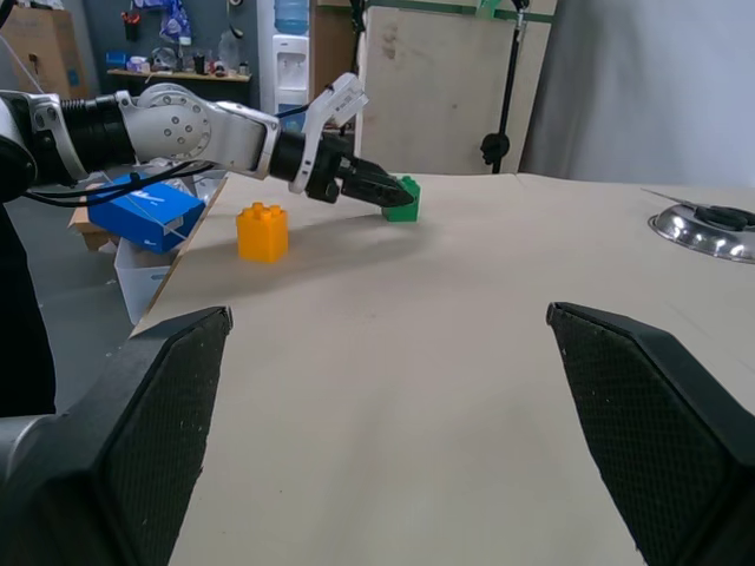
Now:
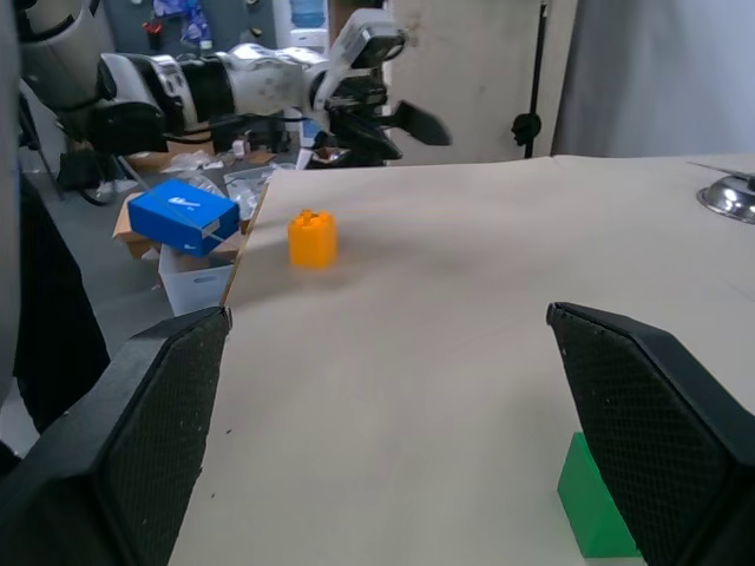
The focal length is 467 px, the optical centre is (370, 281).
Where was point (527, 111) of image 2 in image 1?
[497, 131]
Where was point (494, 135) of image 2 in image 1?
[463, 152]
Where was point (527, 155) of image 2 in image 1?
[494, 172]
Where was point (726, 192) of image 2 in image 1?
[675, 220]
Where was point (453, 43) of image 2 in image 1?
[428, 58]
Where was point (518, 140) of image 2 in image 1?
[486, 159]
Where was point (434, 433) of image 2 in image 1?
[365, 433]
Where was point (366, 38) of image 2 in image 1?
moved
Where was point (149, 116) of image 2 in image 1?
moved
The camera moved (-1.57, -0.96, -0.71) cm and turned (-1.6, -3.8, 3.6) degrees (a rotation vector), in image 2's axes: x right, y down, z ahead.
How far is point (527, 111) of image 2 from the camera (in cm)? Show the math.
In image 1: (497, 131)
Lens distortion: small
Corrected for the turn = (497, 131) rotated by (1.6, 3.8, -3.6) degrees = (522, 104)
Parallax in y = 104 − 111 = -7 px, too small to triangulate
Estimated depth ≈ 98.1 cm
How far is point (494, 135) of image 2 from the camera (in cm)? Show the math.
In image 1: (463, 152)
Lens distortion: small
Corrected for the turn = (463, 152) rotated by (1.6, 3.8, -3.6) degrees = (488, 129)
Parallax in x = 488 − 494 = -6 px, too small to triangulate
Estimated depth ≈ 100.4 cm
